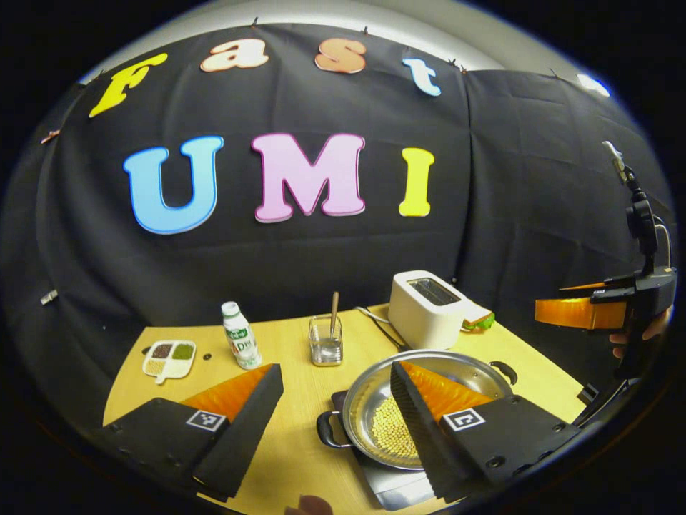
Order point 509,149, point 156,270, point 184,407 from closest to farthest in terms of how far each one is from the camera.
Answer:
1. point 184,407
2. point 156,270
3. point 509,149

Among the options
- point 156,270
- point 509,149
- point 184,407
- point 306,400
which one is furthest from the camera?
point 509,149

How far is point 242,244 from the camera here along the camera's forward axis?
66.0cm

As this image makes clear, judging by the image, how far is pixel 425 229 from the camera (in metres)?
0.91

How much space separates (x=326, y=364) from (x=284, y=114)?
818 millimetres

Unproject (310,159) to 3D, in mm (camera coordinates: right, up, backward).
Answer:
(-100, 351, -658)

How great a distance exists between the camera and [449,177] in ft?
2.88

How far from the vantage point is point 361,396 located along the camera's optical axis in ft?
0.99

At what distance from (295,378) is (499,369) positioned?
0.50m

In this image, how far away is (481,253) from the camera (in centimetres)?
98.8

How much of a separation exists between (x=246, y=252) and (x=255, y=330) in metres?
0.28

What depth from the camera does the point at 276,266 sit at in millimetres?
726

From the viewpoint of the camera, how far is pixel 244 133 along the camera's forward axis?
0.55m

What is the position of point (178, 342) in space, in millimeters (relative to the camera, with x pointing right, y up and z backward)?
(-484, -284, -503)

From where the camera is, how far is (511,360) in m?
0.41

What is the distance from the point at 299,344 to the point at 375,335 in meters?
0.22

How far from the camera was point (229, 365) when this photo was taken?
47.7cm

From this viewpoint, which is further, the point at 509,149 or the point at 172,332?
the point at 509,149

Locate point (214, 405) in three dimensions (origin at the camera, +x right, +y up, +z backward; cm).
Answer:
(-6.0, -7.9, -7.4)

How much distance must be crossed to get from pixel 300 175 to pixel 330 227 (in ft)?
0.72

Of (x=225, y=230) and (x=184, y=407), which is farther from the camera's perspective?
(x=225, y=230)

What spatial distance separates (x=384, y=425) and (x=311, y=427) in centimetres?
14.2

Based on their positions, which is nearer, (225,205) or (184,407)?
(184,407)
